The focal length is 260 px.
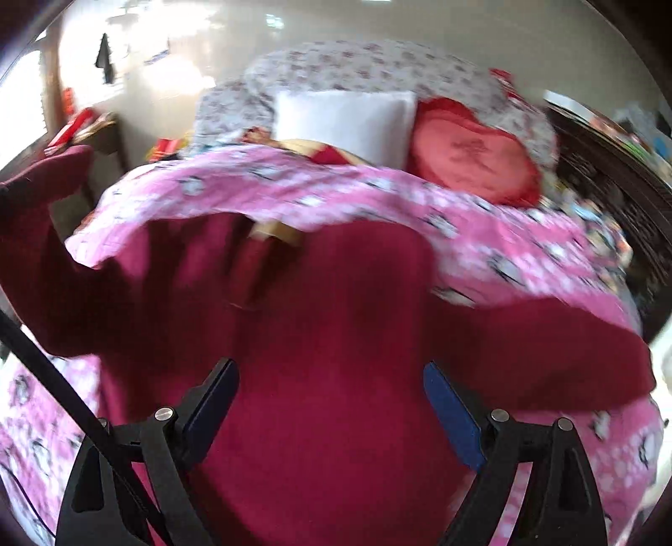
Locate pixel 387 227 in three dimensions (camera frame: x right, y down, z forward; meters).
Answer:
(0.045, -0.049, 0.201)

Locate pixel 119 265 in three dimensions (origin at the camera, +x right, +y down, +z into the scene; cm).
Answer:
(-23.4, -2.6, 21.4)

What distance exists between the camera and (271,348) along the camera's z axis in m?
0.191

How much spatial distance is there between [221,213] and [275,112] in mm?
663

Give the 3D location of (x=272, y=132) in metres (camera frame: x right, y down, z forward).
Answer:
(-0.182, -0.481, 0.677)

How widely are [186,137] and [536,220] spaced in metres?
1.622

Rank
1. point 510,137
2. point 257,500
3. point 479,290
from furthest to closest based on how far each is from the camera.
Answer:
point 510,137, point 479,290, point 257,500

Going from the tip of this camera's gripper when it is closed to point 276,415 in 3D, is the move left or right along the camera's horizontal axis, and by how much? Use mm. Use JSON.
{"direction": "left", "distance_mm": 41}

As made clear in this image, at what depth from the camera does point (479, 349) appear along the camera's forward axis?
6.69 inches

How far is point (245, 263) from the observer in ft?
0.772

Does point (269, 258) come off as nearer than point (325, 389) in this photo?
No

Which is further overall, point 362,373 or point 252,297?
point 252,297

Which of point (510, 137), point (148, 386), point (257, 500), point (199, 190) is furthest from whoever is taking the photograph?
point (510, 137)

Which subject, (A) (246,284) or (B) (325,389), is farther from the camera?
(A) (246,284)

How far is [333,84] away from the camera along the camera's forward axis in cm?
61.5

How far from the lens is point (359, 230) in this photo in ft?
0.690

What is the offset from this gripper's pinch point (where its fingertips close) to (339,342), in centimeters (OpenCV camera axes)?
(0.4, 0.2, 5.1)

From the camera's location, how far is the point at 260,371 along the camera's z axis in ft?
0.605

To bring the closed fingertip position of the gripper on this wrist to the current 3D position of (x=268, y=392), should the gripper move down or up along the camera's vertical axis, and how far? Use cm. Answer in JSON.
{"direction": "down", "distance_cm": 4.0}

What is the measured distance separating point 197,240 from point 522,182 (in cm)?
73.6

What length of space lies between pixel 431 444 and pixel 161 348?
23.4 centimetres

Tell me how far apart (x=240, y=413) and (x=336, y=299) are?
0.115 m

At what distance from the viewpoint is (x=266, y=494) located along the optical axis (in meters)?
0.134

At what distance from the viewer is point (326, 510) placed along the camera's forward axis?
126mm

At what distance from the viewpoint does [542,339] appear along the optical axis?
159mm

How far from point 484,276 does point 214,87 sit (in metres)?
1.063

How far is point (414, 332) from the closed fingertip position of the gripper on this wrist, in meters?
0.061
